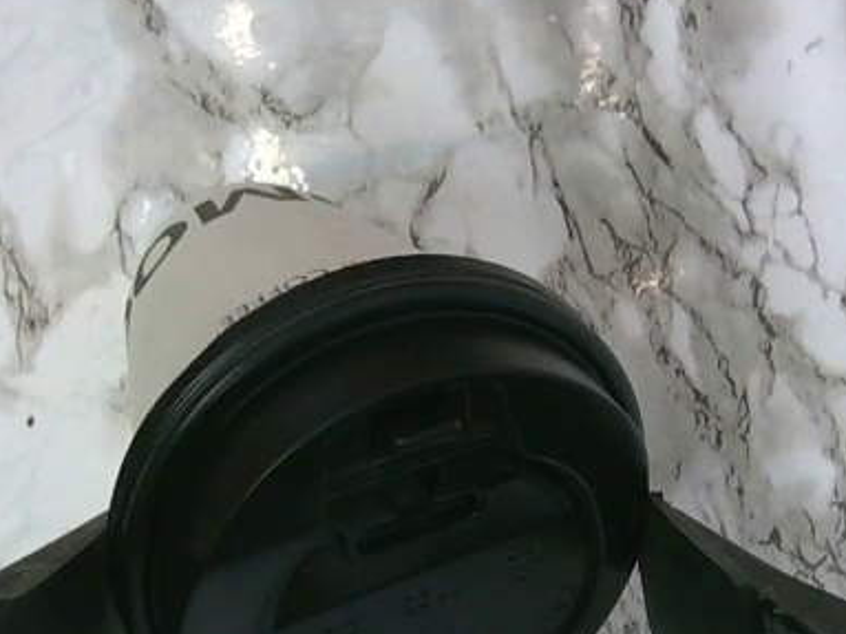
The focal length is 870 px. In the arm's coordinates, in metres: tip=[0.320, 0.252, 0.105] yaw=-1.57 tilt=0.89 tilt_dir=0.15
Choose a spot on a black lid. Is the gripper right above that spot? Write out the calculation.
Black lid: at (378, 511)
Where the gripper would land: (390, 532)
Offset right in the image ≈ 0.005 m
Offset up in the image ≈ 0.006 m
Image right, in the arm's axes = (cos(yaw), sin(yaw)) = (cos(-1.57), sin(-1.57)) = (0.001, -1.000)
Image up, in the arm's axes = (-sin(yaw), cos(yaw)) = (1.000, 0.001)
Move = offset right × image right + offset up × image up = 0.005 × (0.001, -1.000) + 0.006 × (1.000, 0.001) = (0.006, -0.005) m
Goal = tip + move = (0.320, 0.252) + (0.006, -0.005) = (0.326, 0.247) m
Distance to move = √(0.006² + (-0.005)²) = 0.008 m
Lined up (within 0.02 m)? 0.008 < 0.02, so yes
